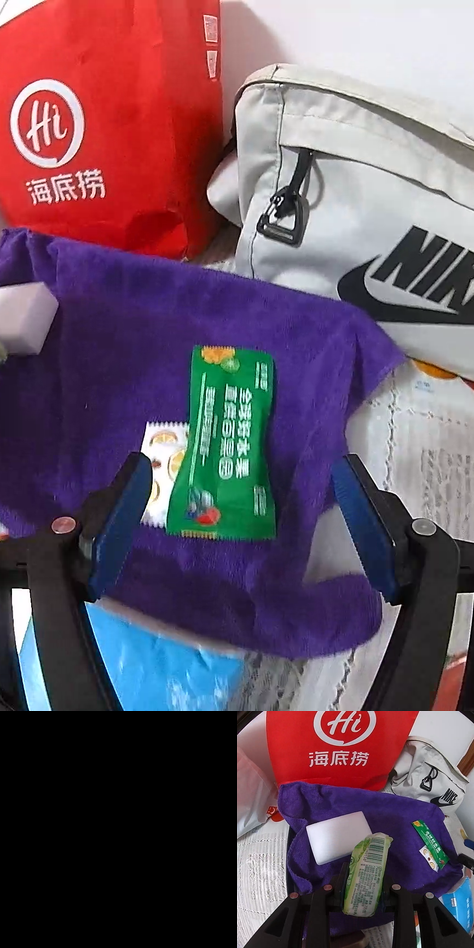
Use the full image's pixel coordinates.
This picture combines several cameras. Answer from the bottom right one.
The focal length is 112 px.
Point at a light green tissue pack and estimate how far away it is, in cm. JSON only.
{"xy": [368, 875], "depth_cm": 8.3}
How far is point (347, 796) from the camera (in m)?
0.187
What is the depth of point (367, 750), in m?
0.140
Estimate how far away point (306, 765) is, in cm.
13.2
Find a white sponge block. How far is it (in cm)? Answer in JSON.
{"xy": [338, 836], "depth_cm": 13.4}
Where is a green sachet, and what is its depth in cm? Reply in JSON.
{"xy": [430, 844], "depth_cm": 21.5}
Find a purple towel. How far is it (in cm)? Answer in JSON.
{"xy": [345, 805], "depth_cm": 19.4}
